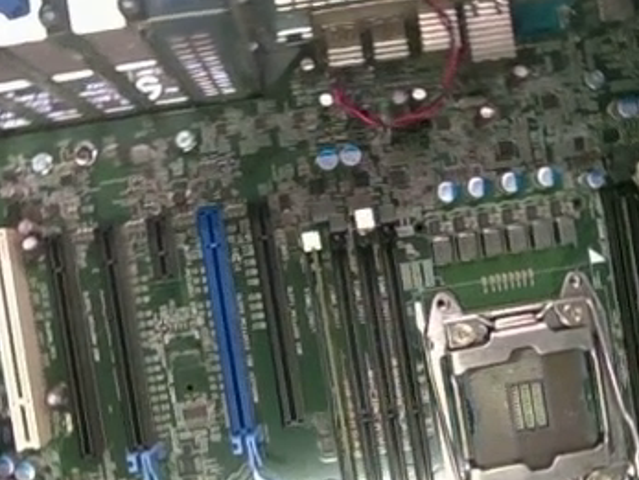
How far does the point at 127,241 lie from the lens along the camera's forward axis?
0.980ft

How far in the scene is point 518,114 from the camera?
0.301 m

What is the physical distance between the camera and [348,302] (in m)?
0.294

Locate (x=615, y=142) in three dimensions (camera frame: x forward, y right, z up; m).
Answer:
(0.302, 0.125, 0.041)

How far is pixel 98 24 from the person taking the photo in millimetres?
193

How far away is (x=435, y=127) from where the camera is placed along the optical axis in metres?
0.301

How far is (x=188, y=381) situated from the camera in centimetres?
29.8

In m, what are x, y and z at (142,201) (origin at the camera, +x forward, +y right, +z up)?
(0.299, -0.072, 0.016)

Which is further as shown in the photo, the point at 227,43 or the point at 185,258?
the point at 185,258

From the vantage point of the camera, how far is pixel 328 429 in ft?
0.977

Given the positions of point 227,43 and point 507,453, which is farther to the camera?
point 507,453

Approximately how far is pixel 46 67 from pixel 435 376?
0.186 meters

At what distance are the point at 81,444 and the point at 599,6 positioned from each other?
26.8 cm

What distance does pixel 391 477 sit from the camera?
0.297 m

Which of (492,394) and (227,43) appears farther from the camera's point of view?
(492,394)

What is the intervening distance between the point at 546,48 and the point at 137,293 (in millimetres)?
198

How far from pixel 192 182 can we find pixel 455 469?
160 millimetres

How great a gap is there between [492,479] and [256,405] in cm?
10.1

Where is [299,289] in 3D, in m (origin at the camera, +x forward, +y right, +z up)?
(0.299, -0.008, -0.020)

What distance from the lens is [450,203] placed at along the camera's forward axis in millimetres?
300

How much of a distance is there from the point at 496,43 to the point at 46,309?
0.679ft
